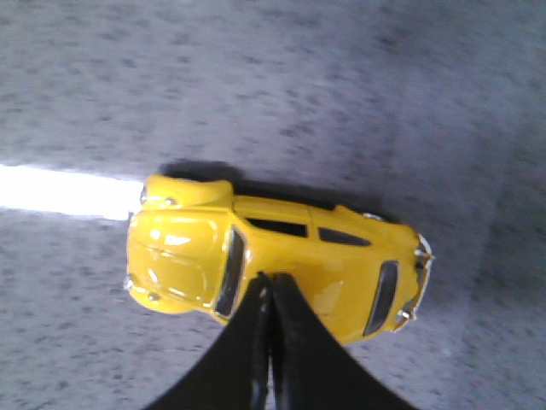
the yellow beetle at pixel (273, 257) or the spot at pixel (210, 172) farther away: the spot at pixel (210, 172)
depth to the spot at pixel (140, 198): 5.2 in
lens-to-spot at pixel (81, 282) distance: 6.0 in
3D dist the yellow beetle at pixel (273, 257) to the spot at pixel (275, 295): 0.8 in
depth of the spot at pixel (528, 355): 6.9 in
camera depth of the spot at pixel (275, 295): 4.0 in
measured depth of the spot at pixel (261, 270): 4.8 in
